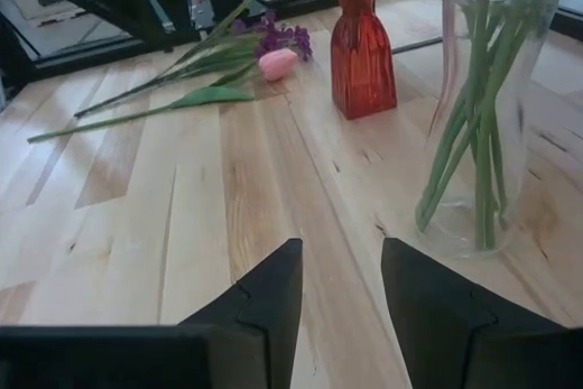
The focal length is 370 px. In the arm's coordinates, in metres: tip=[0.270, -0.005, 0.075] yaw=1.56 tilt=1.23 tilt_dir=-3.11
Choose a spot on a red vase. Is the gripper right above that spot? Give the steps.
Red vase: at (363, 74)
Where the gripper would land: (358, 382)
Gap right in the image ≈ 0.033 m
Gap up in the image ≈ 0.246 m
Image right, in the arm's axes = (cos(yaw), sin(yaw)) = (cos(1.56), sin(1.56)) = (0.011, 1.000)
Image up, in the arm's axes = (-sin(yaw), cos(yaw)) = (-1.000, 0.011)
Move = gap right * image right + gap up * image up = 0.033 * (0.011, 1.000) + 0.246 * (-1.000, 0.011) = (-0.246, 0.036) m
Goal = tip + move = (0.270, -0.005) + (-0.246, 0.036) = (0.024, 0.031) m
Distance to move = sqrt((-0.246)^2 + 0.036^2) = 0.249 m
Lined up (within 0.02 m)? 0.249 >= 0.02, so no
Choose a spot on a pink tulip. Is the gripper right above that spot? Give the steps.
Pink tulip: at (276, 63)
Where the gripper would land: (358, 382)
Gap right in the image ≈ -0.059 m
Gap up in the image ≈ 0.357 m
Image right, in the arm's axes = (cos(yaw), sin(yaw)) = (cos(1.56), sin(1.56)) = (0.011, 1.000)
Image up, in the arm's axes = (-sin(yaw), cos(yaw)) = (-1.000, 0.011)
Move = gap right * image right + gap up * image up = -0.059 * (0.011, 1.000) + 0.357 * (-1.000, 0.011) = (-0.358, -0.055) m
Goal = tip + move = (0.270, -0.005) + (-0.358, -0.055) = (-0.088, -0.060) m
Distance to move = sqrt((-0.358)^2 + (-0.055)^2) = 0.362 m
Lined up (within 0.02 m)? 0.362 >= 0.02, so no
